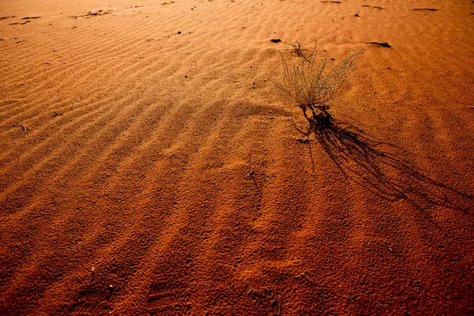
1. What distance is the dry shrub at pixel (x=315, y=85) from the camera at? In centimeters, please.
101.7 centimetres
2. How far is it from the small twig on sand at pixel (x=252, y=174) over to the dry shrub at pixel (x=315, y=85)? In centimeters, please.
44.6 centimetres
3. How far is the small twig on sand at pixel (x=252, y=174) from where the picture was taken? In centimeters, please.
80.5 centimetres
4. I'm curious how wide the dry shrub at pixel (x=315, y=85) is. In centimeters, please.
29.8 centimetres
